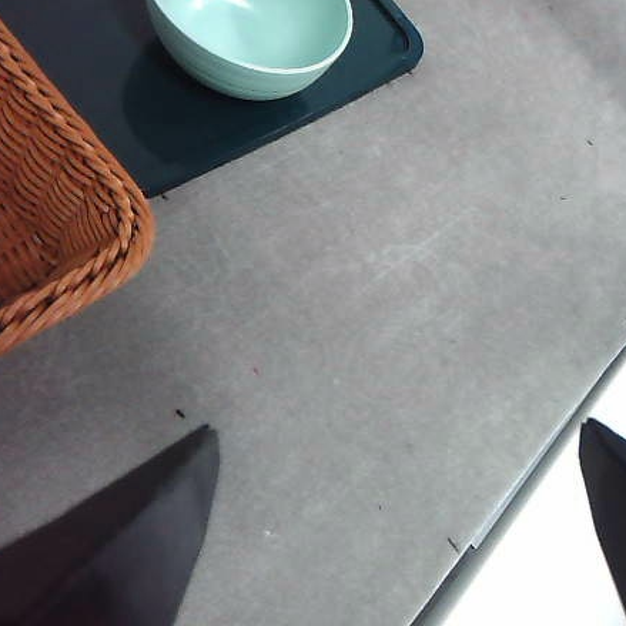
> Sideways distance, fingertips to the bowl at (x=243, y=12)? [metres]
left 0.106 metres
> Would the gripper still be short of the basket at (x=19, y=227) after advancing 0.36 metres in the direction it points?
nope
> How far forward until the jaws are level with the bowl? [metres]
0.362 metres
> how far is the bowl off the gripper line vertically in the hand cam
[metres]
up 0.090 metres
